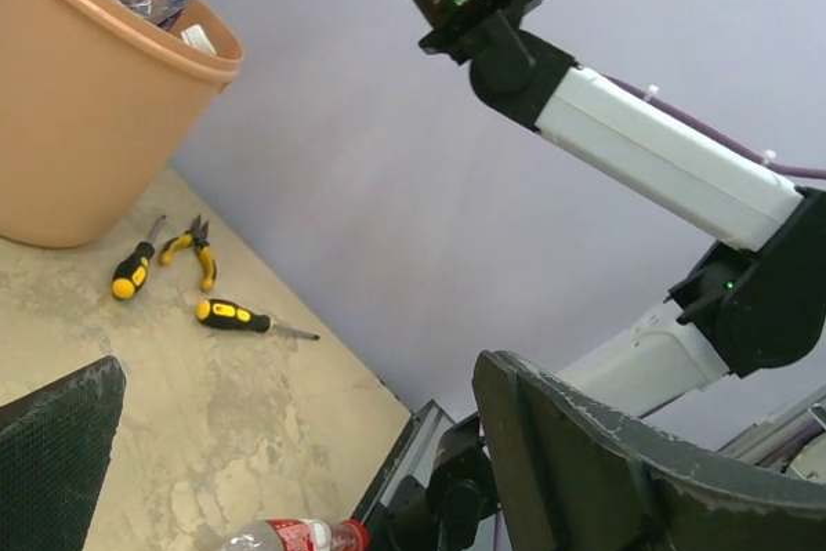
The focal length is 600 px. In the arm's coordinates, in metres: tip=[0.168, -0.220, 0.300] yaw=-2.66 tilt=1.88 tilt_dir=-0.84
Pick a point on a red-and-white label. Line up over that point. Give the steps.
Red-and-white label: at (304, 535)
Where the gripper would land: below the picture
Gap right in the picture ≈ 0.155 m
Gap up in the picture ≈ 0.180 m
Picture right, in the arm's axes = (cos(yaw), sin(yaw)) = (cos(-2.66), sin(-2.66)) = (-0.886, -0.463)
Picture up, in the arm's axes = (-sin(yaw), cos(yaw)) = (0.463, -0.886)
Move = gap right · picture right + gap up · picture up = 0.155 · (-0.886, -0.463) + 0.180 · (0.463, -0.886) = (-0.054, -0.231) m
New position = tip + move = (0.168, -0.220) + (-0.054, -0.231) = (0.114, -0.451) m
Length of the move = √((-0.054)² + (-0.231)²) = 0.237 m
Lined up already (within 0.02 m)? 0.237 ≥ 0.02, so no
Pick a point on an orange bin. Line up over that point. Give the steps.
Orange bin: at (65, 97)
Where the gripper would land: below the picture
Gap right in the picture ≈ -0.166 m
Gap up in the picture ≈ 0.355 m
Picture right, in the arm's axes = (cos(yaw), sin(yaw)) = (cos(-2.66), sin(-2.66)) = (-0.886, -0.463)
Picture up, in the arm's axes = (-sin(yaw), cos(yaw)) = (0.463, -0.886)
Move = gap right · picture right + gap up · picture up = -0.166 · (-0.886, -0.463) + 0.355 · (0.463, -0.886) = (0.311, -0.238) m
New position = tip + move = (0.168, -0.220) + (0.311, -0.238) = (0.479, -0.458) m
Length of the move = √(0.311² + (-0.238)²) = 0.392 m
Lined up already (within 0.02 m)? 0.392 ≥ 0.02, so no
